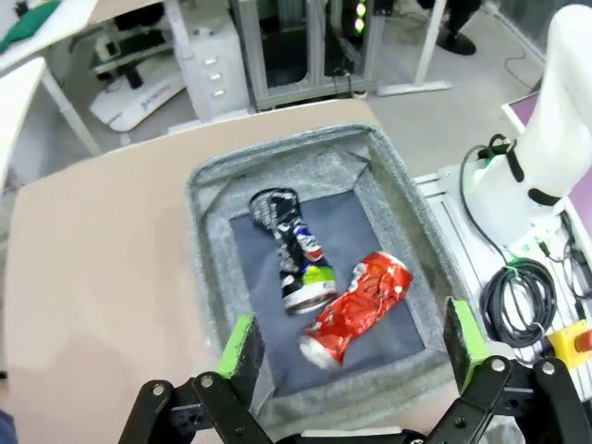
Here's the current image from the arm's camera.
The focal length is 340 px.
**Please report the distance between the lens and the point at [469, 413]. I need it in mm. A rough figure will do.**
about 69 millimetres

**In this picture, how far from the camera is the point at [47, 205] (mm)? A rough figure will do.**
about 402 millimetres

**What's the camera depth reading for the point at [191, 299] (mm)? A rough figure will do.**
about 350 millimetres

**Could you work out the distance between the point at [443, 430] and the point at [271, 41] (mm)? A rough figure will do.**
about 1511 millimetres

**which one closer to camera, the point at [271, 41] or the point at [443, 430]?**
the point at [443, 430]

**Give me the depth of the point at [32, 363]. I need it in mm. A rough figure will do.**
about 303 millimetres

